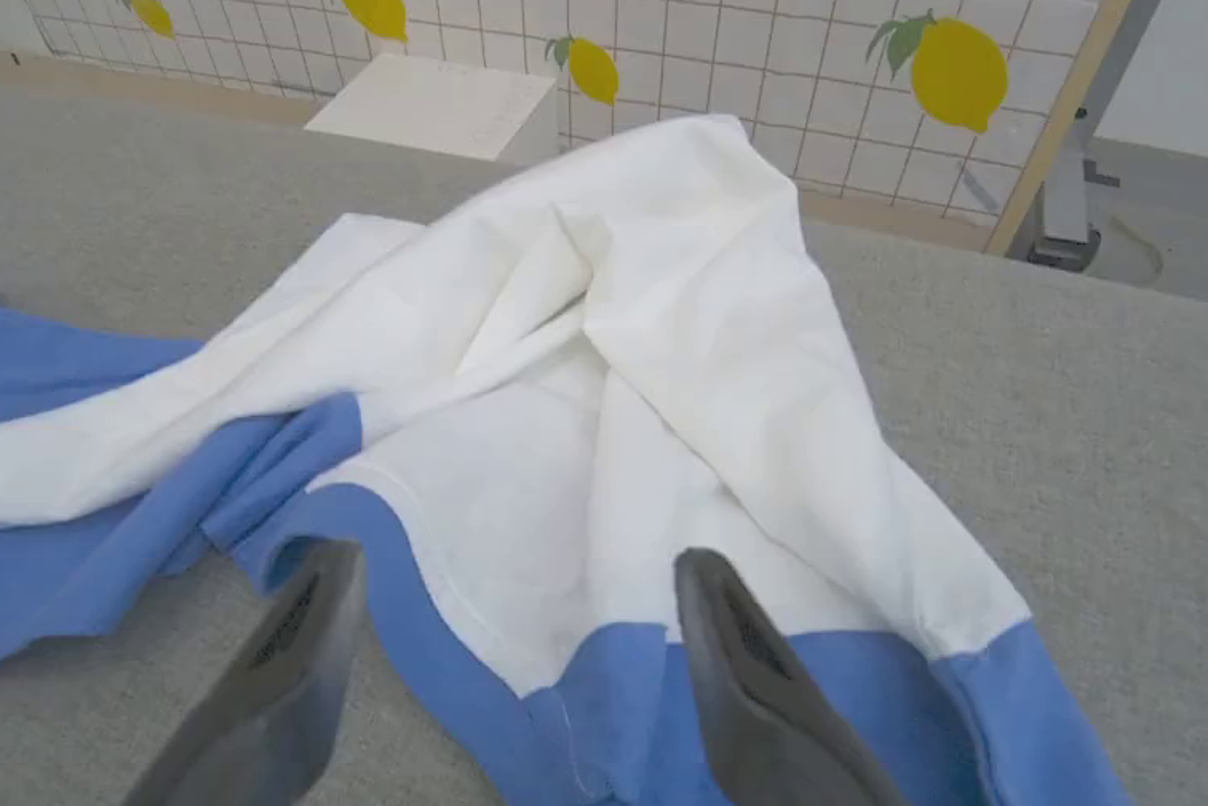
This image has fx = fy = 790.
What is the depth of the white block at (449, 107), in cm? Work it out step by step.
True size ≈ 24.0 cm
Edges: (341, 91), (558, 124)
Size in pixels = √((558 - 341)² + (124 - 91)²) = 219 px
Depth = focal length · true size / size in pixels = 790 · 24.0 / 219 = 86.6 cm
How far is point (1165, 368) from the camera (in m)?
0.26
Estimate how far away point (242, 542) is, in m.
0.22
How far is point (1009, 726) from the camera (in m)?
0.17
